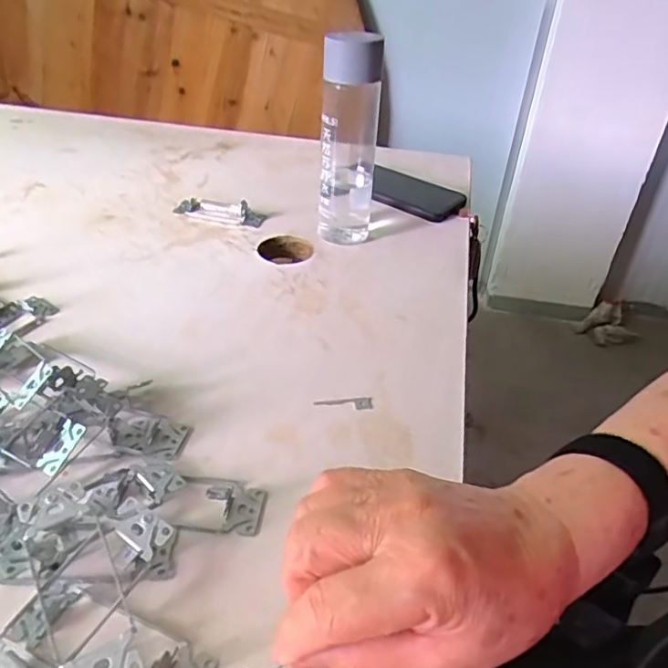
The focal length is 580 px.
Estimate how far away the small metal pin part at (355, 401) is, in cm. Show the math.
Endpoints: (313, 403), (373, 403)
Actual size ≈ 4.5 cm
Size in pixels = 373 - 313 = 60 px
Distance = focal length × actual size / size in pixels = 580 × 4.5 / 60 = 43.5 cm
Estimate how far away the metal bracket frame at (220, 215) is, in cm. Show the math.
Endpoints: (173, 209), (268, 217)
Actual size ≈ 11.1 cm
Size in pixels = √((268 - 173)² + (217 - 209)²) = 95 px
Distance = focal length × actual size / size in pixels = 580 × 11.1 / 95 = 67.8 cm
